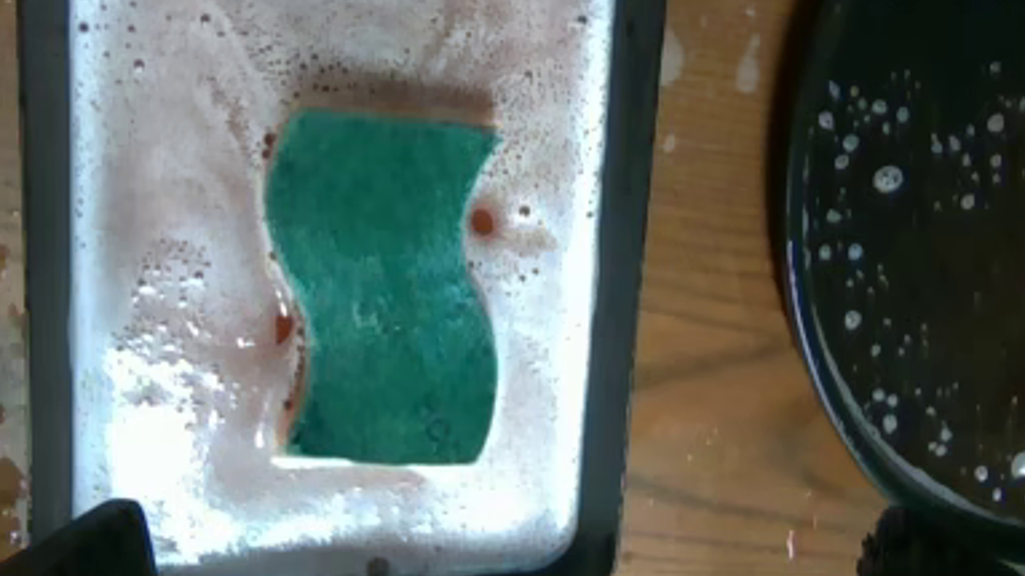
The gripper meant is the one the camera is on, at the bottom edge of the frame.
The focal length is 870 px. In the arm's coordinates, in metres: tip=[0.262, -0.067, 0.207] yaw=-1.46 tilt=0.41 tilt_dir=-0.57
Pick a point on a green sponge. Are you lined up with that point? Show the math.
Green sponge: at (370, 186)
Going straight down, the gripper lands at: (353, 268)
Gap right in the picture ~ 0.006 m
Gap up in the picture ~ 0.026 m
Picture right, in the arm's axes = (cos(yaw), sin(yaw)) = (cos(-1.46), sin(-1.46)) = (0.111, -0.994)
Picture up, in the arm's axes = (-sin(yaw), cos(yaw)) = (0.994, 0.111)
Move = gap right * picture right + gap up * picture up = 0.006 * (0.111, -0.994) + 0.026 * (0.994, 0.111) = (0.027, -0.003) m
New position = tip + move = (0.262, -0.067) + (0.027, -0.003) = (0.289, -0.070) m
Distance to move = sqrt(0.027**2 + (-0.003)**2) = 0.027 m
Lined up (within 0.02 m)? 0.027 >= 0.02, so no
